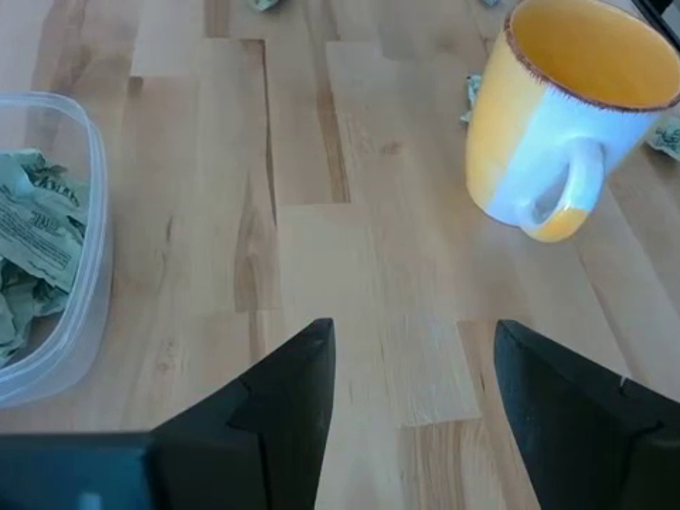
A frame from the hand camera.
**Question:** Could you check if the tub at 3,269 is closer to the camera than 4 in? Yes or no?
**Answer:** No.

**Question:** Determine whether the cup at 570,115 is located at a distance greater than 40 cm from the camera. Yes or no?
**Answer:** No.

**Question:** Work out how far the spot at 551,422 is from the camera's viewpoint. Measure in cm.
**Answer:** Approx. 7.6 cm.

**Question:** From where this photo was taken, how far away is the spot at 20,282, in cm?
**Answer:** Approx. 20.2 cm.

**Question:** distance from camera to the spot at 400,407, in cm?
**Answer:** Approx. 21.0 cm.

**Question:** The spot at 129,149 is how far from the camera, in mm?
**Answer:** Approx. 277 mm.

